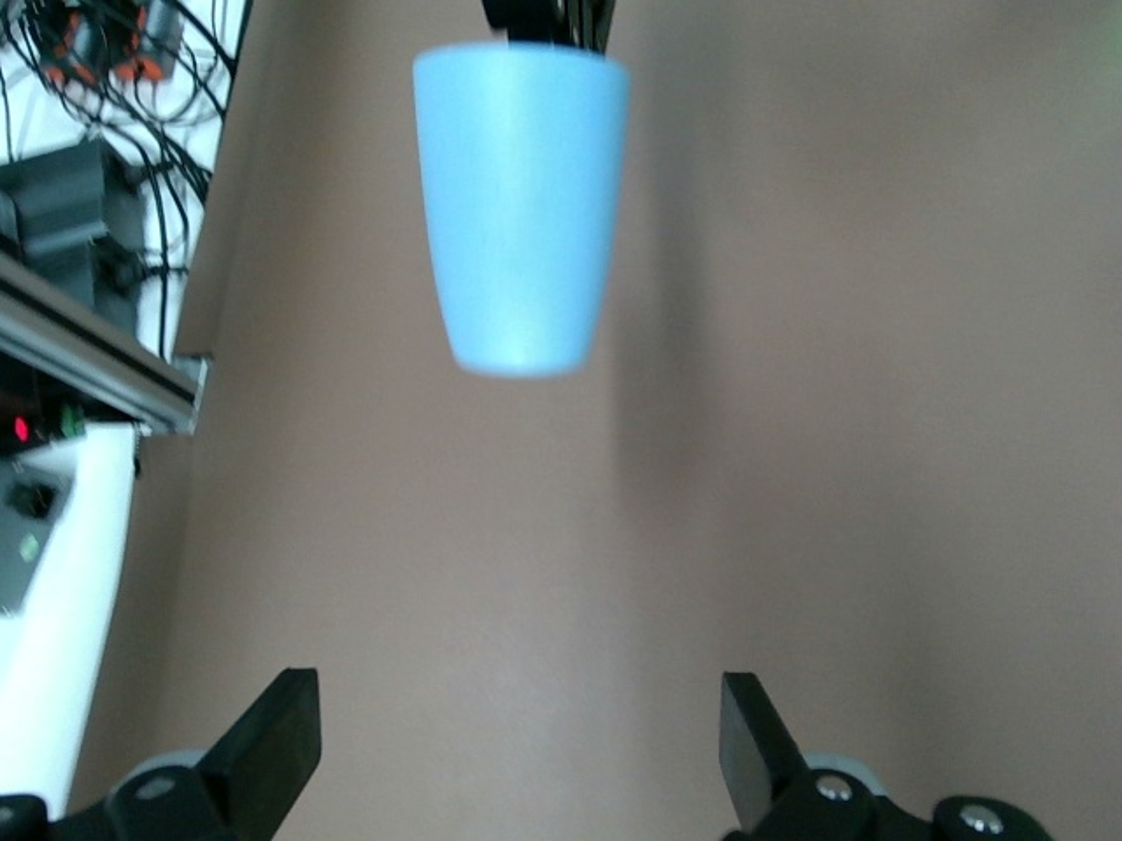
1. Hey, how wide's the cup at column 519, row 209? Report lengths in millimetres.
~81 millimetres
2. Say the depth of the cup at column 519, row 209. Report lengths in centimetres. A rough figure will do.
~27 centimetres
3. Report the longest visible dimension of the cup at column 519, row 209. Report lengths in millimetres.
~127 millimetres
